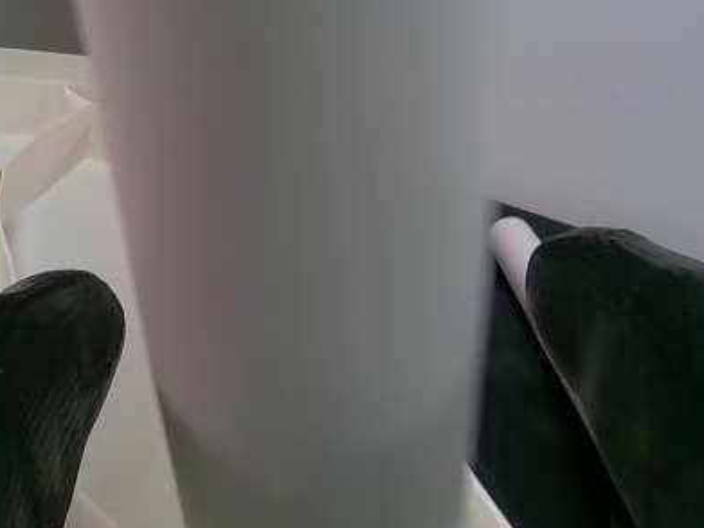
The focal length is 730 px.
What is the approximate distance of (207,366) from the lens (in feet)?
0.271

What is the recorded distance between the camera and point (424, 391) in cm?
8.7

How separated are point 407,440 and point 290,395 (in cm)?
1.6

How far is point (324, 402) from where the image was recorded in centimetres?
8.0

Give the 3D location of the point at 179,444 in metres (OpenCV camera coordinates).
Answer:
(-0.021, 0.022, 0.089)

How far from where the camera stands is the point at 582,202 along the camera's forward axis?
1.726 feet

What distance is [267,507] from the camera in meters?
0.087

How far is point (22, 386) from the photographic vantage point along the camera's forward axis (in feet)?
0.228

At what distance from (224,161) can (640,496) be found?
56mm

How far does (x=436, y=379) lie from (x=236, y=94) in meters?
0.044

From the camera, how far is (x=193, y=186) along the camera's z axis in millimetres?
72

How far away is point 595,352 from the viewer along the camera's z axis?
0.286 feet

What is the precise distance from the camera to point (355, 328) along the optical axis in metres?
0.077

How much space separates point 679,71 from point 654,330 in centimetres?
46.7

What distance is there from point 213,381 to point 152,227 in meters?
0.019

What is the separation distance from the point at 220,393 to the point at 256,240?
0.021 m

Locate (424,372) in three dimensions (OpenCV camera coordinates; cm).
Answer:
(0.8, 1.2, 8.6)

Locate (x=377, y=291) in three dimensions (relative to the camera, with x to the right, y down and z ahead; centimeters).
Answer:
(0.2, 0.3, 7.6)
